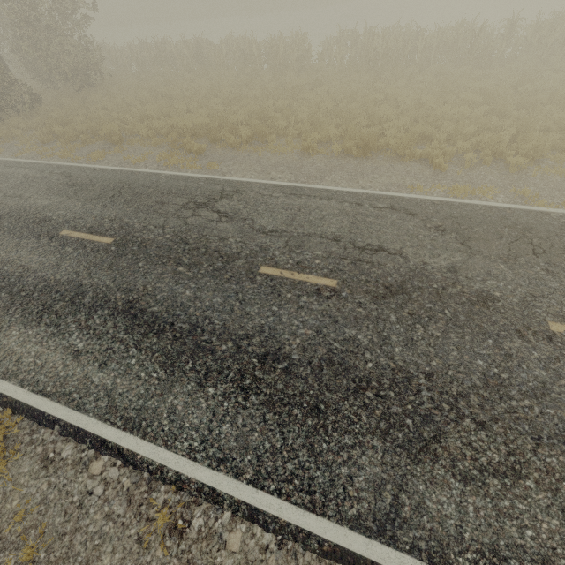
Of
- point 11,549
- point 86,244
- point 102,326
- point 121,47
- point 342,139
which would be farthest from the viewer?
point 121,47

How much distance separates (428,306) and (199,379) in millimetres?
4142

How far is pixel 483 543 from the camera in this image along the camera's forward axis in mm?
3094

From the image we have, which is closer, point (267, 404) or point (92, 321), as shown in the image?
point (267, 404)

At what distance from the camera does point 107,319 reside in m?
5.58

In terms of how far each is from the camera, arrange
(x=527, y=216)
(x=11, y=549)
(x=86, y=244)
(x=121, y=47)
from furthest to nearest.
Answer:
(x=121, y=47), (x=86, y=244), (x=527, y=216), (x=11, y=549)

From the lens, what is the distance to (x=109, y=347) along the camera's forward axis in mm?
5164

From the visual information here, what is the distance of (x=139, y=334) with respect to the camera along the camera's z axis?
5.27m

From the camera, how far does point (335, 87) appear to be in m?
14.4

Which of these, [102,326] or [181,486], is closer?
[181,486]

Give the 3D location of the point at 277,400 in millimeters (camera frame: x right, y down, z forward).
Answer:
(-73, 1778, 4262)

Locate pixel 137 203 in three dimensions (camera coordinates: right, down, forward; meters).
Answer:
(-4.28, -2.33, 8.33)

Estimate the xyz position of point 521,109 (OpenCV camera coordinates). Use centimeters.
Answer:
(903, -656, 1069)

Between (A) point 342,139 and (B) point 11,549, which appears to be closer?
(B) point 11,549

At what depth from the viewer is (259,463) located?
12.4 feet

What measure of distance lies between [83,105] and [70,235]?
12938 mm

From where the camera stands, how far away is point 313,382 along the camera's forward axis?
4.37m

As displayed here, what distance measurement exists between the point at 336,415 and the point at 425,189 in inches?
258

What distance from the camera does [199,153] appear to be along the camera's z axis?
35.4 ft

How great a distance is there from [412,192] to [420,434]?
6265 mm

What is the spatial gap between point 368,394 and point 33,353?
603 cm

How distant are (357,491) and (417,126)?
10.5 m
